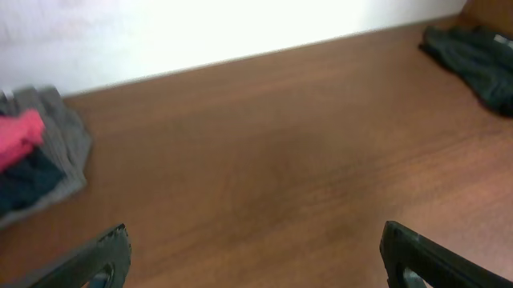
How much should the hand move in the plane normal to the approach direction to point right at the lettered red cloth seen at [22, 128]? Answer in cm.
Move the gripper 33.2cm left and 6.7cm down.
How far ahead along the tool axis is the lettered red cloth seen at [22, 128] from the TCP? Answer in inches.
10.4in.
